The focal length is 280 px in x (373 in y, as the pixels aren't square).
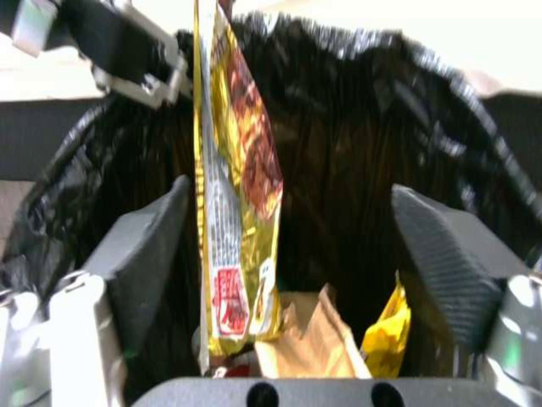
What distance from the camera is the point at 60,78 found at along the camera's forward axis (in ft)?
1.460

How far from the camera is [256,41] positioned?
0.732 feet

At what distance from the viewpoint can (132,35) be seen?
15.5 centimetres

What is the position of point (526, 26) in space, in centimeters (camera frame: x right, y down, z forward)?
(34.0, -18.0, 36.1)

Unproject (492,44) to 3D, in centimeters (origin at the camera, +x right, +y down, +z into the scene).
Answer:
(30.2, -16.5, 36.8)

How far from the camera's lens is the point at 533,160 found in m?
0.439

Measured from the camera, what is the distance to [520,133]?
426mm

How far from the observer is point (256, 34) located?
22.1 cm

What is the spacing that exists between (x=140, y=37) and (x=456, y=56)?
1.333ft

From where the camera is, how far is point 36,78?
0.452 metres

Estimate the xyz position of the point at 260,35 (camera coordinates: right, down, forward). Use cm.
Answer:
(-0.8, -10.4, 22.1)

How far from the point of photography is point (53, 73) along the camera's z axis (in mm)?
442

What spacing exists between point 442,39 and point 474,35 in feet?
0.136

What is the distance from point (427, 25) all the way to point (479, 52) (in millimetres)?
76

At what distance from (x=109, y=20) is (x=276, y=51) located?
0.405 ft

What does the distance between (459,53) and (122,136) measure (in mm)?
427

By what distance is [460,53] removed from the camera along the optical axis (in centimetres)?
37.4
